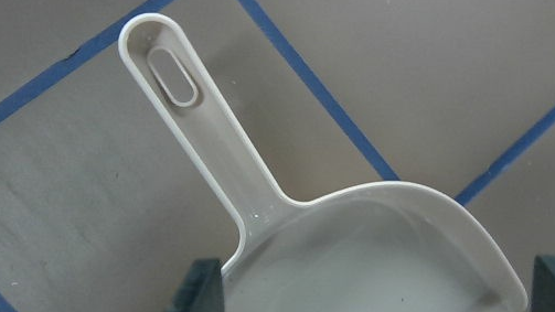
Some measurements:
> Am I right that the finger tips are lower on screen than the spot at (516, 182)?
yes
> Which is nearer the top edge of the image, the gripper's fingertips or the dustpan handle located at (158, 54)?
the dustpan handle located at (158, 54)
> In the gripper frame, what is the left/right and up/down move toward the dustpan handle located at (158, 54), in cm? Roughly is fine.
left by 13 / up by 5
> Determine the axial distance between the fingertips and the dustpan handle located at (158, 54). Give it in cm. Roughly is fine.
19
